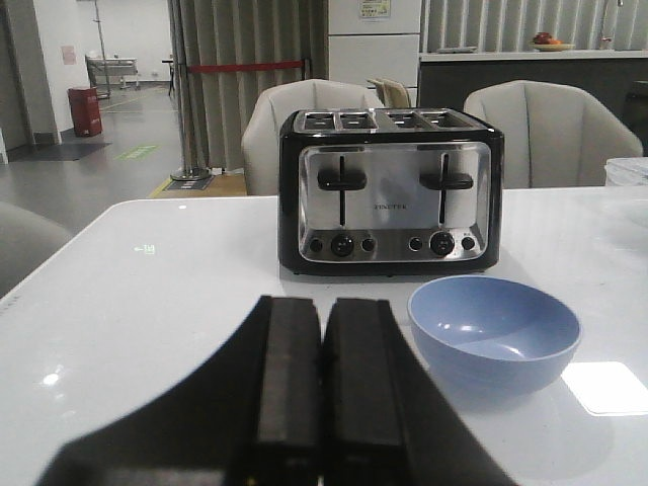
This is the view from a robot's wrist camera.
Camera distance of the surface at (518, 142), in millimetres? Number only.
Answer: 1481
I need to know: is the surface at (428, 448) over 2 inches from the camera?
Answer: yes
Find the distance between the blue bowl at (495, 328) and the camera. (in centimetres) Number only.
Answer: 46.0
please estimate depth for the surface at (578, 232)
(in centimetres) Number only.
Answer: 74.1
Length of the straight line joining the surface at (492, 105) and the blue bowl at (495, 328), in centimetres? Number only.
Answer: 113.4
